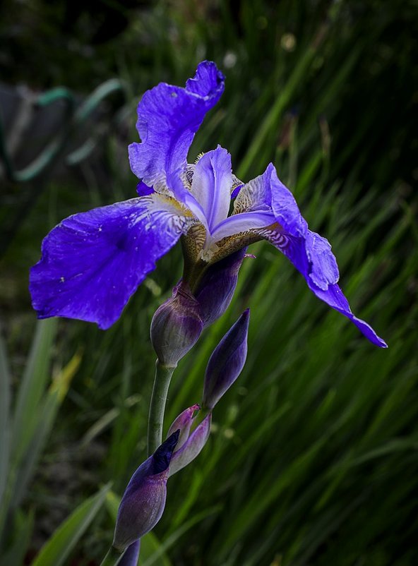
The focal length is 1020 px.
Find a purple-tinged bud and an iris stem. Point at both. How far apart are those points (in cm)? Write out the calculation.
Purple-tinged bud: at (144, 497), depth ≈ 34.1 cm
Iris stem: at (158, 405), depth ≈ 33.9 cm
Difference across the image ≈ 3.1 cm
Depth difference = 34.1 − 33.9 = 0.2 cm
Straight-line distance = √(difference across the image² + depth difference²) = √(3.1² + 0.2²) = 3.1 cm
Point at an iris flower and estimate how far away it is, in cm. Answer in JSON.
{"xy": [174, 213], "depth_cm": 34.5}
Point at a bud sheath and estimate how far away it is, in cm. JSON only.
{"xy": [226, 362], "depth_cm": 37.0}
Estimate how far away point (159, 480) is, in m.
0.342
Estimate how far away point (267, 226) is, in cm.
34.5
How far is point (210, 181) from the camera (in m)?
0.364
